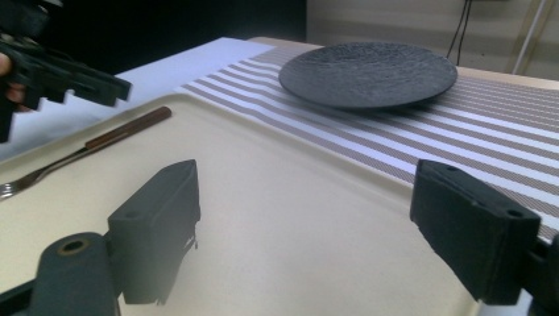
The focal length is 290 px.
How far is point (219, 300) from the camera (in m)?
0.159
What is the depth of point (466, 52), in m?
1.241
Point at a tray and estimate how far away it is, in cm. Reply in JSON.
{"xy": [315, 249], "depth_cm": 17.9}
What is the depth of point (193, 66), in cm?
50.2
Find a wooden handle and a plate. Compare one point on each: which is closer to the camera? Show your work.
Wooden handle: at (147, 121), depth ≈ 32.8 cm
Plate: at (352, 75), depth ≈ 37.1 cm
Compare the depths: 32.8 < 37.1
Closer: wooden handle
